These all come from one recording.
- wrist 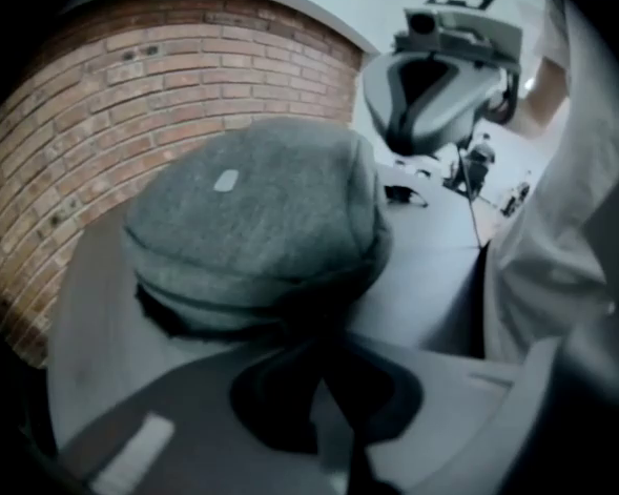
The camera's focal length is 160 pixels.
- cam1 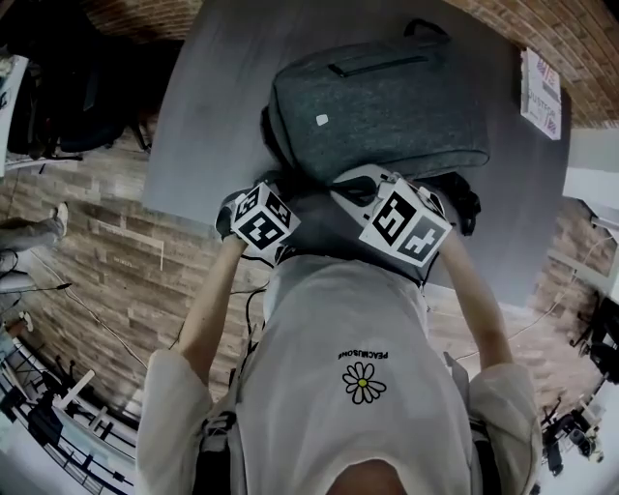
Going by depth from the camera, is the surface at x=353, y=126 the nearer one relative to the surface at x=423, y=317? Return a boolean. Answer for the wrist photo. False
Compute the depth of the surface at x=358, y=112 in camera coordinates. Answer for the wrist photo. 80.1 cm
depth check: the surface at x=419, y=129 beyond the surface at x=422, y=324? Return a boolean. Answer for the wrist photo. False
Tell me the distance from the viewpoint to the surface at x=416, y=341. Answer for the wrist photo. 11.9 cm
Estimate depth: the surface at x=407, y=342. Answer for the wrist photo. 11.9 cm
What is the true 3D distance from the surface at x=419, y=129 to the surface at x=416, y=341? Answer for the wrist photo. 16.8 cm
